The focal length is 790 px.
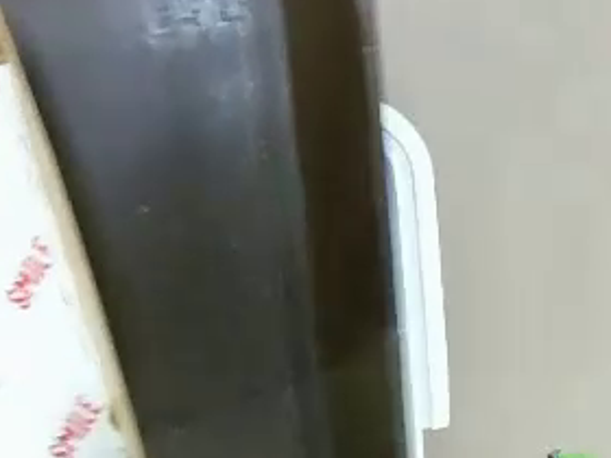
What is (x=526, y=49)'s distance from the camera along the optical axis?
1.310 ft

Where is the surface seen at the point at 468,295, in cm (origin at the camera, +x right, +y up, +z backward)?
(8.9, -3.6, -42.3)

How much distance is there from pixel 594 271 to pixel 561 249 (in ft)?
0.082

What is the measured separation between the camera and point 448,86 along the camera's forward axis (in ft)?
1.314

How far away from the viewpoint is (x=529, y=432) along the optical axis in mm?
443

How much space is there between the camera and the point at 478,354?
16.94 inches

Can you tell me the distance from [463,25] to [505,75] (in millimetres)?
34

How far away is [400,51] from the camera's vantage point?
39.7cm

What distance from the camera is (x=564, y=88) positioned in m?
0.404

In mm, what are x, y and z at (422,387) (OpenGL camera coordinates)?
(61, -83, -405)

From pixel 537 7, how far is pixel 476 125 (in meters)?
0.072

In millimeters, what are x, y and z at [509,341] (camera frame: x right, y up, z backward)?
(115, -63, -431)

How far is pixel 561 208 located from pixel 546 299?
0.052 meters

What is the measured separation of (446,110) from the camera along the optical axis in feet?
1.321

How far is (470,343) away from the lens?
429 millimetres

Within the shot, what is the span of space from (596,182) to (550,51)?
0.077 meters

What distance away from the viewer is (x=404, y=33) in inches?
15.58
